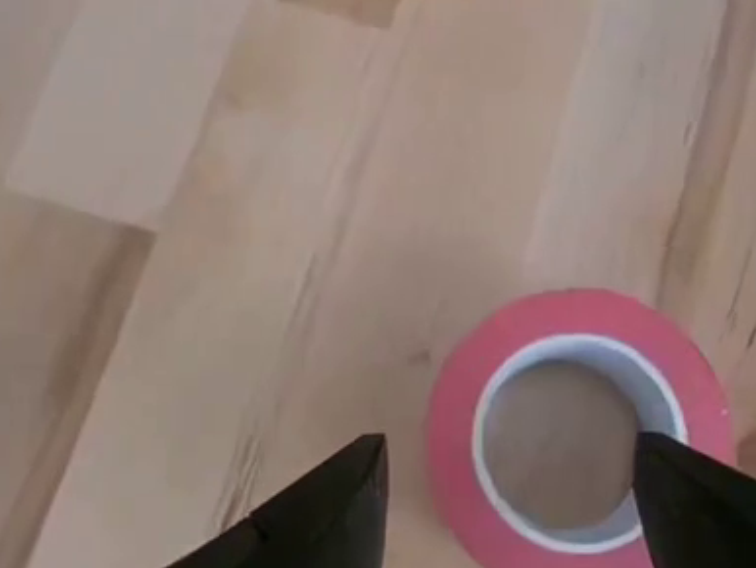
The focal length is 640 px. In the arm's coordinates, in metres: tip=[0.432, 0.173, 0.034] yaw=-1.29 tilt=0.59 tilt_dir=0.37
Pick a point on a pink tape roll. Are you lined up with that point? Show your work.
Pink tape roll: pixel (576, 445)
Going straight down, the gripper lands at: (512, 469)
Gap right in the image ~ 0.015 m
Gap up in the image ~ 0.006 m
Image right, in the arm's axes = (cos(yaw), sin(yaw)) = (cos(-1.29), sin(-1.29)) = (0.277, -0.961)
Image up, in the arm's axes = (-sin(yaw), cos(yaw)) = (0.961, 0.277)
Move = gap right * image right + gap up * image up = 0.015 * (0.277, -0.961) + 0.006 * (0.961, 0.277) = (0.010, -0.013) m
Goal = tip + move = (0.432, 0.173) + (0.010, -0.013) = (0.442, 0.160) m
Distance to move = sqrt(0.010**2 + (-0.013)**2) = 0.016 m
Lined up (within 0.02 m)? 0.016 < 0.02, so yes
